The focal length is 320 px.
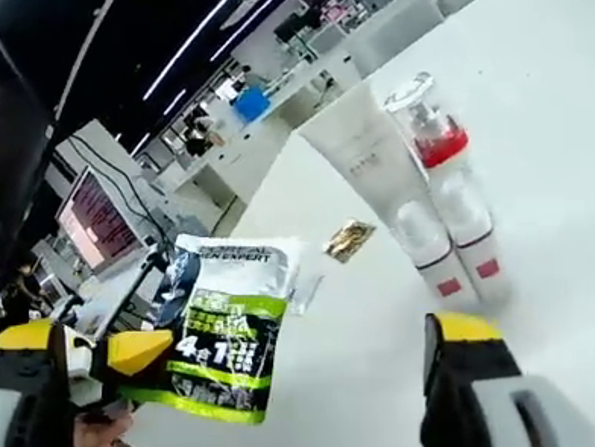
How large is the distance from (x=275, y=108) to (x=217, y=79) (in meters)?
3.220

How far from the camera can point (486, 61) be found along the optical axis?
1.529ft

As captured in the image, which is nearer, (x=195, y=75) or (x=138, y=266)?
(x=138, y=266)

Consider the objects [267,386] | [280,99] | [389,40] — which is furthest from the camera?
[280,99]

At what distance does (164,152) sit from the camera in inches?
209.00

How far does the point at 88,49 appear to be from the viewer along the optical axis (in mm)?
2651

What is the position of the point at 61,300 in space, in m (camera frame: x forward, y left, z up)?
(1.214, 1.116, -0.424)

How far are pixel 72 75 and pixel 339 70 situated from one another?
3006 mm

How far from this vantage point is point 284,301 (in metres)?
0.205

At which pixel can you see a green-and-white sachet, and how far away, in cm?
[217,347], 18.7 cm

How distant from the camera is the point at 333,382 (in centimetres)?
27.3

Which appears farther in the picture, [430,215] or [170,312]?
[170,312]

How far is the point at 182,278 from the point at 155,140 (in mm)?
5759

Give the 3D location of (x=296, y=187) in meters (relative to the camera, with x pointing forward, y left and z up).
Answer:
(0.738, 0.002, 0.082)

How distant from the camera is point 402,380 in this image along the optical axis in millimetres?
226

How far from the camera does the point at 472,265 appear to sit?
0.186 metres

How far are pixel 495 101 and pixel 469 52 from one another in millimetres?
261

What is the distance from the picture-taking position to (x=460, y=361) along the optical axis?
76mm
